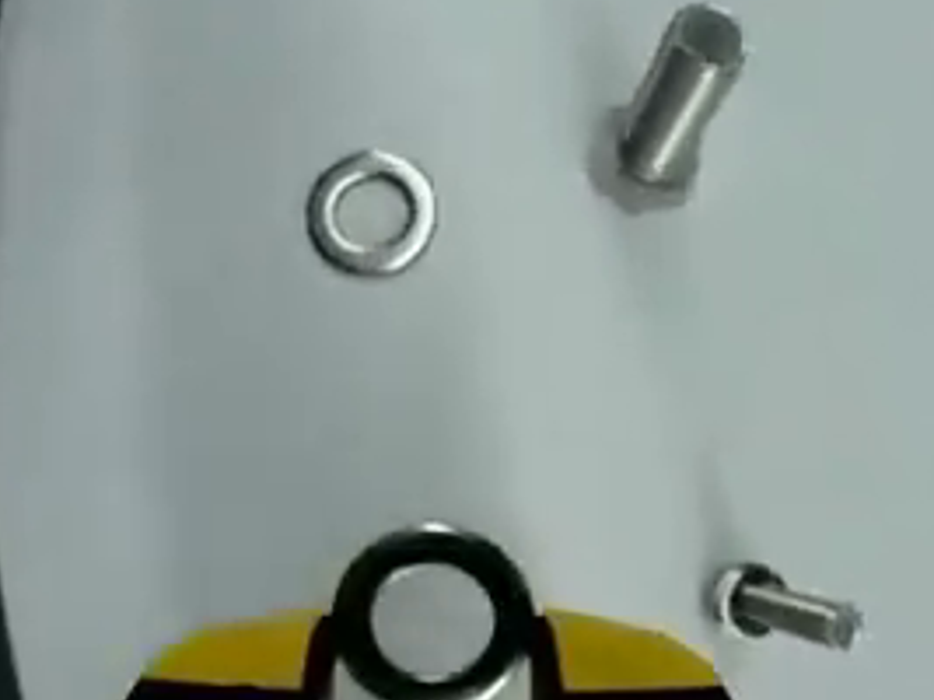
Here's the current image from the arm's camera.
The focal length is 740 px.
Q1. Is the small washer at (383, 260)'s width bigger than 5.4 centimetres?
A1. no

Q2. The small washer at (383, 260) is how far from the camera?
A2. 205 millimetres

